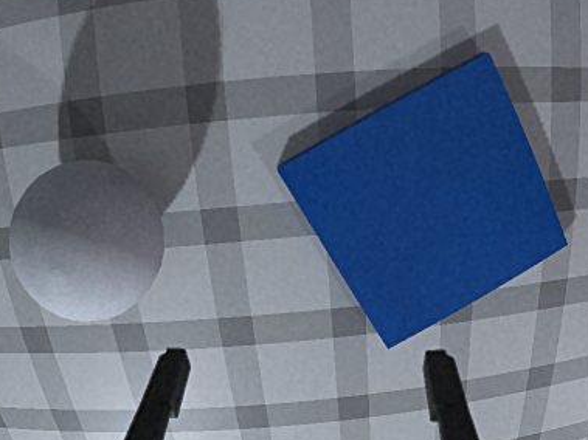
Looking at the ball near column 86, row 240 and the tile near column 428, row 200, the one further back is the tile.
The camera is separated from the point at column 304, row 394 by 247 mm.
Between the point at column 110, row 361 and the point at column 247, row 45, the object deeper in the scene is the point at column 110, row 361.
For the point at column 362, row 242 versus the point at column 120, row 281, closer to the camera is the point at column 120, row 281.
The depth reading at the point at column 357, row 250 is 214 mm.
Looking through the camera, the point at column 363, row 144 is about 200 mm away.
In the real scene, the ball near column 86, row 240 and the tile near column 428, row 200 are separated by 134 mm, point to point.
